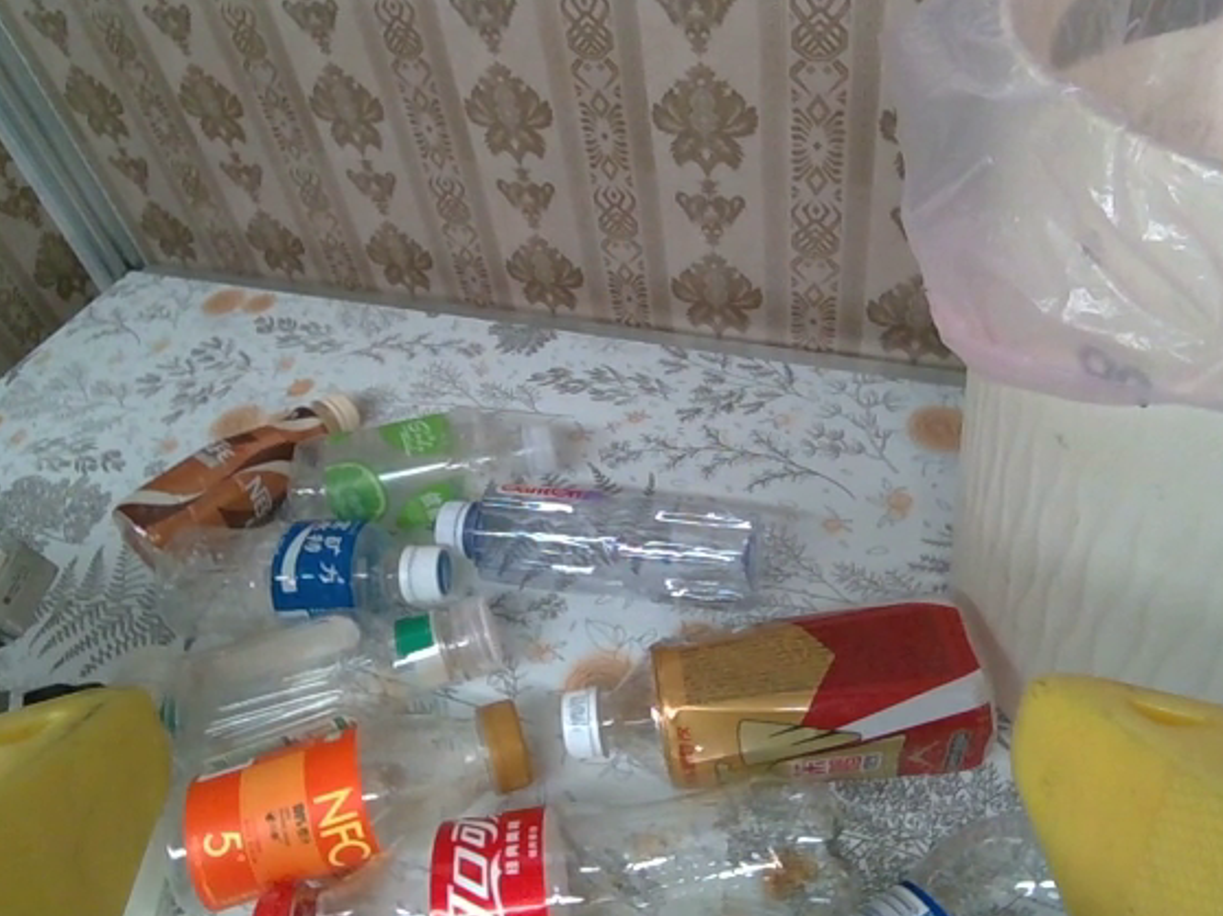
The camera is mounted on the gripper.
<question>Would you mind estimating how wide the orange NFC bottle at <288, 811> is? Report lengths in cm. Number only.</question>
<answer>6</answer>
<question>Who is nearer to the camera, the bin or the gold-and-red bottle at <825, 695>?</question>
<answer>bin</answer>
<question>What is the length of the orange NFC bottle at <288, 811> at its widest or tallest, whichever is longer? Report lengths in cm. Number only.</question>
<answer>17</answer>
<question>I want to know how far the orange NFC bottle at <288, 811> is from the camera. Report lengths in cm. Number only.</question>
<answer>36</answer>
